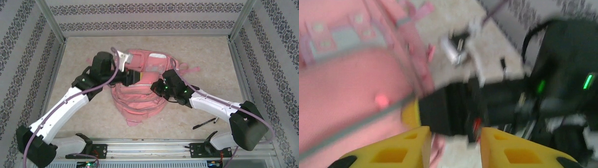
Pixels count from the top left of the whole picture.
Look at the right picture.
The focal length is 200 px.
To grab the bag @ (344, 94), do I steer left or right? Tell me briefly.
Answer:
Relative to my fingers, the bag @ (344, 94) is on my left.
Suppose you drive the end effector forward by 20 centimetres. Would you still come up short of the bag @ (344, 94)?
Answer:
No.
